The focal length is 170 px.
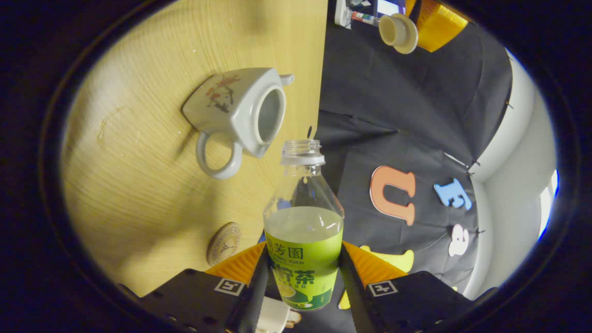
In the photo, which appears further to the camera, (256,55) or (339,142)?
(339,142)

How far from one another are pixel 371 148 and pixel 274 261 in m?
0.768

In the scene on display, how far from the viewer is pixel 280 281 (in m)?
0.099

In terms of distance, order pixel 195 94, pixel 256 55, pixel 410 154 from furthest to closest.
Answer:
pixel 410 154, pixel 256 55, pixel 195 94

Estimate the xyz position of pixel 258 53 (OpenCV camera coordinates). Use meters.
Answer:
(-0.046, -0.146, 0.144)

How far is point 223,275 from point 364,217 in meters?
0.579

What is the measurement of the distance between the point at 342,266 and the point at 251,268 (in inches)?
2.51

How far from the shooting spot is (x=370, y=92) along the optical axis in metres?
0.676

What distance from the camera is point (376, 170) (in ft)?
2.210

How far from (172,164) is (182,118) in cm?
3.5

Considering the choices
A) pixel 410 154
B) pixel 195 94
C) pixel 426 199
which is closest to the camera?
pixel 195 94

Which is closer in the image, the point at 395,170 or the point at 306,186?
the point at 306,186

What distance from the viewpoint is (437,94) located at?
643 millimetres

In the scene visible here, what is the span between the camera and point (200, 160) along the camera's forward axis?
0.254ft

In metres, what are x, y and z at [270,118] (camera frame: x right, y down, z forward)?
(-0.018, -0.037, 0.107)

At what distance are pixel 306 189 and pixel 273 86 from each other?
0.230 feet

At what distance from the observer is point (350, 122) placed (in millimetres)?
823

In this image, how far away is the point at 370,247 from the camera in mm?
480

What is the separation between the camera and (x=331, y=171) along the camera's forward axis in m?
0.641

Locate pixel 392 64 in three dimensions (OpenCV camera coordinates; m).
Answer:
(0.538, -0.684, 0.666)

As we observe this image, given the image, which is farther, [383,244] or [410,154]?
[410,154]

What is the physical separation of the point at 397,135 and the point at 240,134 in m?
0.989

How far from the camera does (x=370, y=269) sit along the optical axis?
0.072 m
